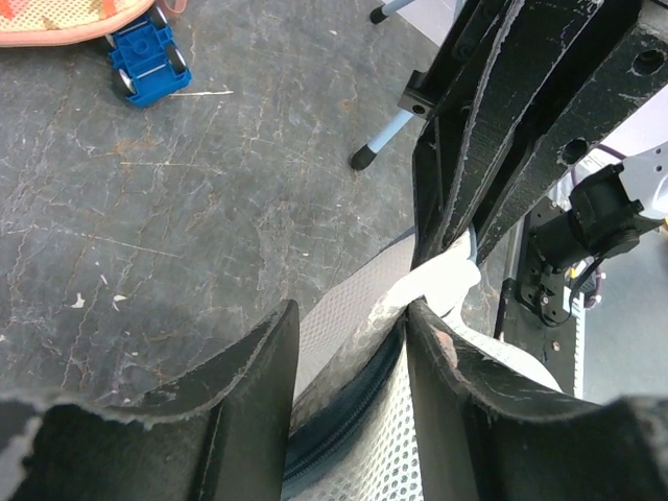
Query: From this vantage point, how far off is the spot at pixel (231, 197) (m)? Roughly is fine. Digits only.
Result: 0.41
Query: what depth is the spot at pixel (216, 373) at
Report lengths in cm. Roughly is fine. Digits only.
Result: 9
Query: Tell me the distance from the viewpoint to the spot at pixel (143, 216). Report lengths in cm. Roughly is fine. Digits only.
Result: 36
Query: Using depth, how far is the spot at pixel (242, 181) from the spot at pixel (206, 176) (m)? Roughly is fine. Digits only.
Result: 0.03
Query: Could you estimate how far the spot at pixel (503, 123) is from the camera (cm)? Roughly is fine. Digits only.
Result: 15
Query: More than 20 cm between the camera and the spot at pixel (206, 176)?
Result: Yes.
